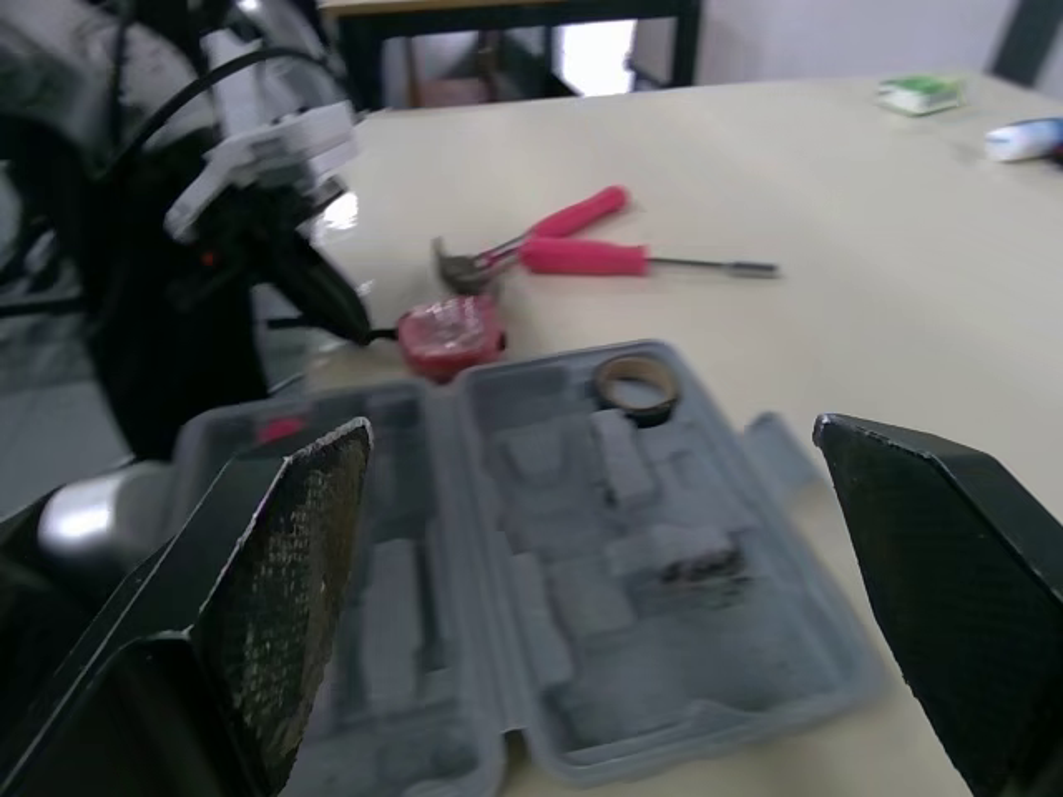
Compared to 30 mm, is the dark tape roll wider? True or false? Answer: True.
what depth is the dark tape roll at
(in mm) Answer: Approx. 346 mm.
